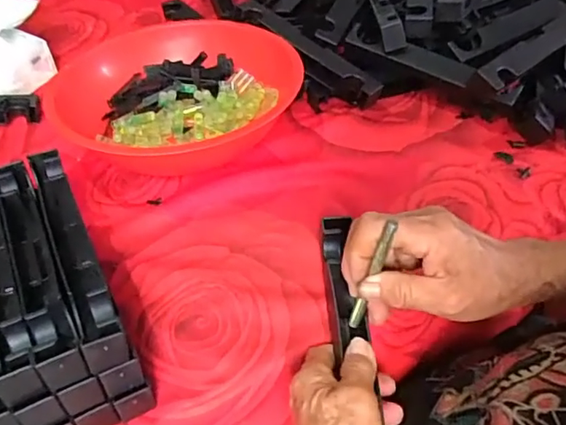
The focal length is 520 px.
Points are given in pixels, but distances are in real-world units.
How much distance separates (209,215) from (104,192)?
0.365ft

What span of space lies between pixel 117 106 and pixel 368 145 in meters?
0.283

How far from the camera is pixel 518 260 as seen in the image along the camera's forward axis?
33.0 centimetres

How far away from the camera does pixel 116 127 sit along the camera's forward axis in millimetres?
547

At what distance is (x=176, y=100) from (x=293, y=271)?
0.258 m

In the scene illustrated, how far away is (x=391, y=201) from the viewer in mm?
500

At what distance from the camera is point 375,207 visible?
1.649 ft

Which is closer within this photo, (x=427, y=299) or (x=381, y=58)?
(x=427, y=299)

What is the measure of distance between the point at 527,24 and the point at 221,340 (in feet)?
1.706

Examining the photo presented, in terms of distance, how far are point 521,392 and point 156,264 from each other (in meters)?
0.285

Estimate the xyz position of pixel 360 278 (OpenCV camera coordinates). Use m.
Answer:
(0.050, 0.042, 0.336)

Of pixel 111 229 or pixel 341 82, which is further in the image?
pixel 341 82

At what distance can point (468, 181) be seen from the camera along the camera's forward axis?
49.2cm

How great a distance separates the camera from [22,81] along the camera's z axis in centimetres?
63.6

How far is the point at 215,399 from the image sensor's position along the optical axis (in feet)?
1.160

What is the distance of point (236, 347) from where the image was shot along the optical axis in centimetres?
37.8

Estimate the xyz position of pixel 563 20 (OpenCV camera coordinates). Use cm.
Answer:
(32.3, -22.1, 61.6)

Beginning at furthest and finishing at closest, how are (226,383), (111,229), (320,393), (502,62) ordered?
(502,62), (111,229), (226,383), (320,393)

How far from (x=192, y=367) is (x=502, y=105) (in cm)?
41.3

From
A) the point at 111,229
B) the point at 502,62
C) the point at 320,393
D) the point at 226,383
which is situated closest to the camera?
the point at 320,393

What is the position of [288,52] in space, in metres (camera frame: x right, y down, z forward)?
(0.006, -0.171, 0.555)

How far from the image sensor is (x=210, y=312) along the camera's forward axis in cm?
39.9

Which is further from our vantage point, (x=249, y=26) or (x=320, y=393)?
(x=249, y=26)
